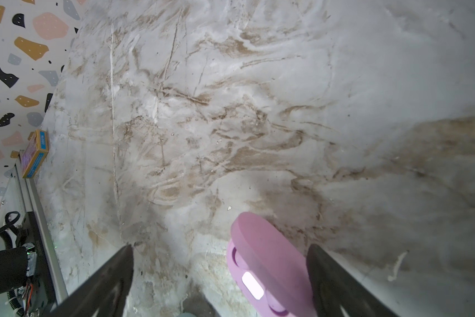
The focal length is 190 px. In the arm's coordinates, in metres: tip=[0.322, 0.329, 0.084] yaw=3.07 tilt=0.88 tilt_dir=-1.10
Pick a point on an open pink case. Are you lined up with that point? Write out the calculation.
Open pink case: pixel (269, 243)
Where the gripper would land if it went straight down: (230, 249)
Error right in the picture ≈ 0.019 m
Error up in the picture ≈ 0.002 m
Picture right, in the arm's axes = (cos(yaw), sin(yaw)) = (cos(3.07), sin(3.07)) = (-0.997, 0.072)
Picture up, in the arm's axes = (-sin(yaw), cos(yaw)) = (-0.072, -0.997)
Move = error right × picture right + error up × picture up = 0.019 × (-0.997, 0.072) + 0.002 × (-0.072, -0.997) = (-0.019, -0.001) m
New position = tip + move = (0.322, 0.329) + (-0.019, -0.001) = (0.303, 0.328) m
Length of the move = √((-0.019)² + (-0.001)²) = 0.019 m
Lined up (within 0.02 m)? 0.019 < 0.02, so yes
